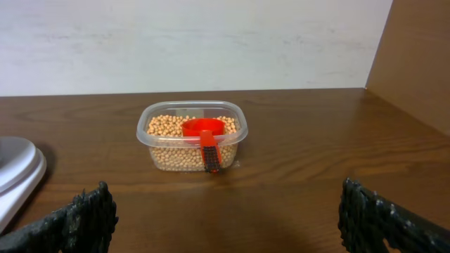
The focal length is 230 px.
Where's the white scale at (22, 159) relative to the claw, left or right?
=> left
